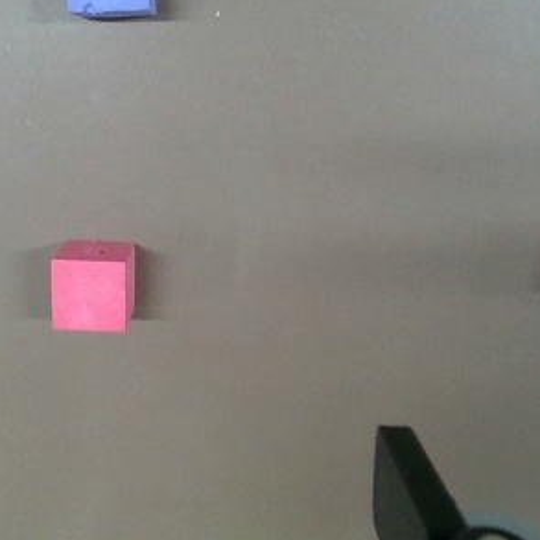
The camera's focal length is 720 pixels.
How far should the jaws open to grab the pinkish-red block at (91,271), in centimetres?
6.5 cm
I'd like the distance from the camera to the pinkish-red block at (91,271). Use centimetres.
56.5 cm
